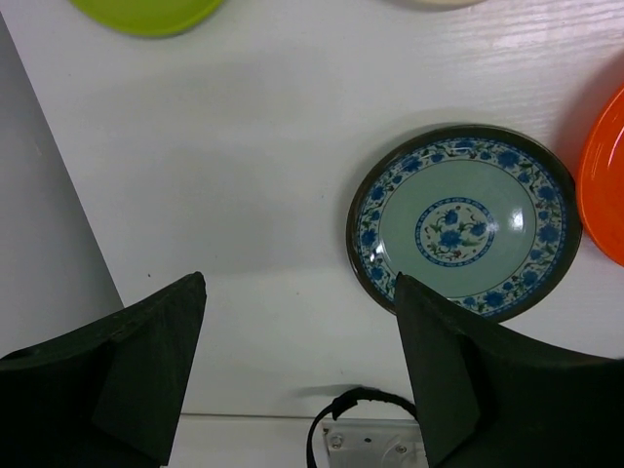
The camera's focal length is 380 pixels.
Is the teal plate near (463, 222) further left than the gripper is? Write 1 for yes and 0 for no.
0
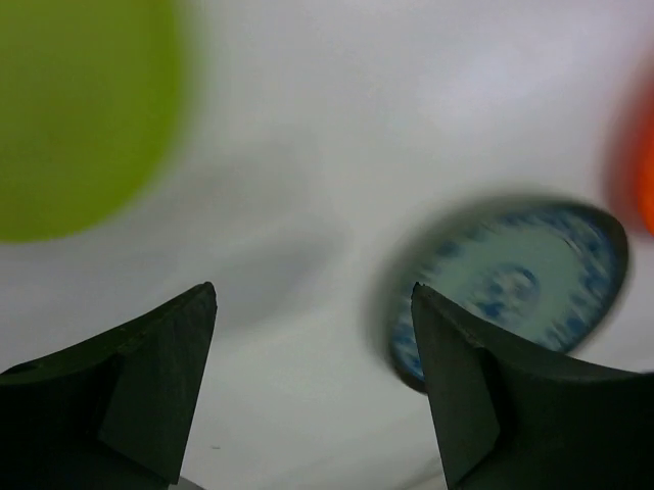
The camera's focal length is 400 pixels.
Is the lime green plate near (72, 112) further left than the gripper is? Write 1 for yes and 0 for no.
1
